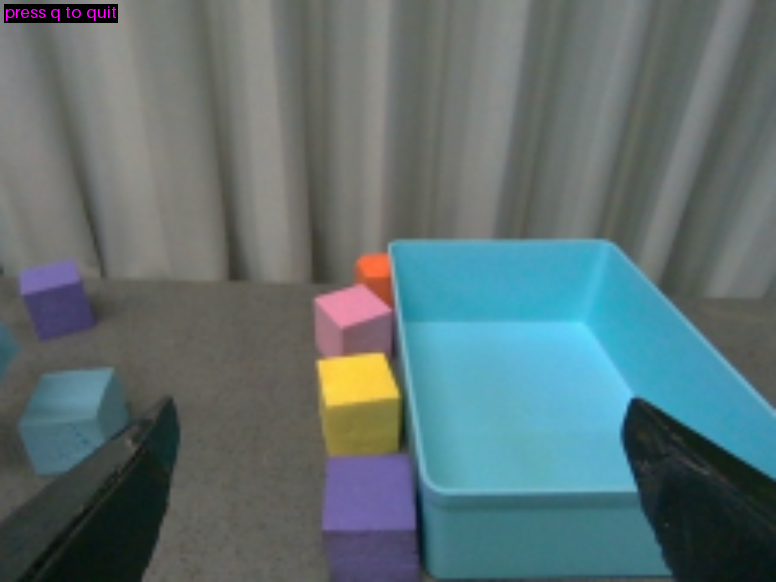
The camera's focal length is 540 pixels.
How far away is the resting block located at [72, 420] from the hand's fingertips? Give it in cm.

That's about 38.3 cm.

